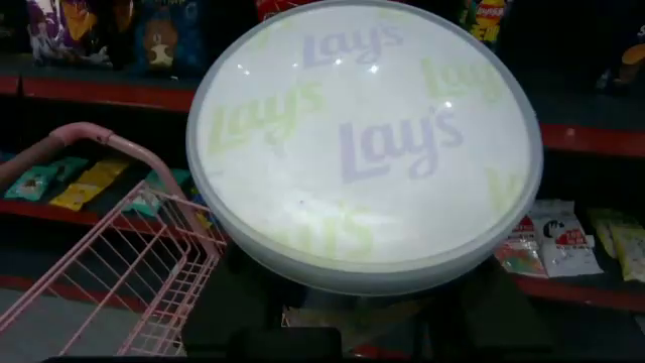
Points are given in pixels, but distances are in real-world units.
The vector from the spot at pixel [35, 325] to the spot at pixel [593, 81] has a length of 1.847 meters.
In the comparison between the spot at pixel [578, 183] and the spot at pixel [35, 325], the closer to the camera is the spot at pixel [578, 183].
The spot at pixel [593, 81] has a depth from the camera of 0.684 meters.
From where the picture was taken, the spot at pixel [568, 141] is about 0.563 meters away.
The spot at pixel [630, 85] and the spot at pixel [568, 141] are 0.245 meters apart.
The spot at pixel [105, 344] is at a depth of 1.157 meters.
The distance between the lens and the spot at pixel [569, 283] is 0.812 meters.
